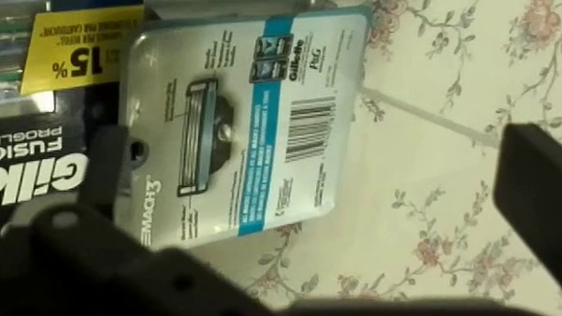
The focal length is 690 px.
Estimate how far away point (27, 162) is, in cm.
25.3
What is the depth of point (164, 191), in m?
0.26
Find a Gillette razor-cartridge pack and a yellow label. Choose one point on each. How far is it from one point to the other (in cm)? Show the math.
Gillette razor-cartridge pack: at (241, 83), depth ≈ 25.8 cm
Yellow label: at (75, 53), depth ≈ 24.5 cm
Offset in the image plane ≈ 6.1 cm
Depth offset = 25.8 − 24.5 = 1.3 cm
Distance = √(offset in the image plane² + depth offset²) = √(6.1² + 1.3²) = 6.2 cm
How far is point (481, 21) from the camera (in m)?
0.36
